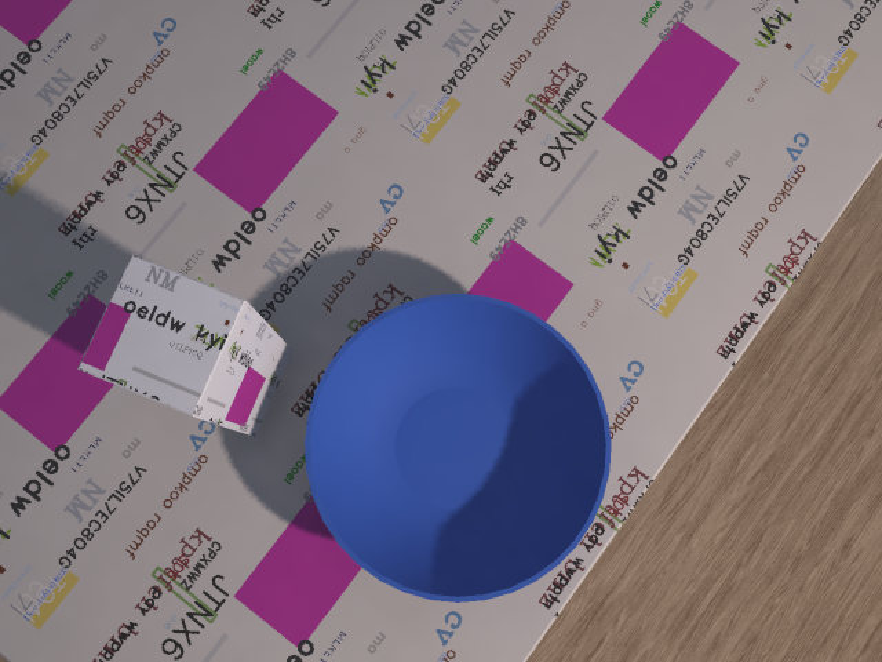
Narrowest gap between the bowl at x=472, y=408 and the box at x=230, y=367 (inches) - 1.2 inches
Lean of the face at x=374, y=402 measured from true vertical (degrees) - 50°
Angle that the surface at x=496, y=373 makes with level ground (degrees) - 36°
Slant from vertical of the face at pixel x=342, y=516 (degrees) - 29°
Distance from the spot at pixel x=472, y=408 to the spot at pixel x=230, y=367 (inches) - 7.0 inches
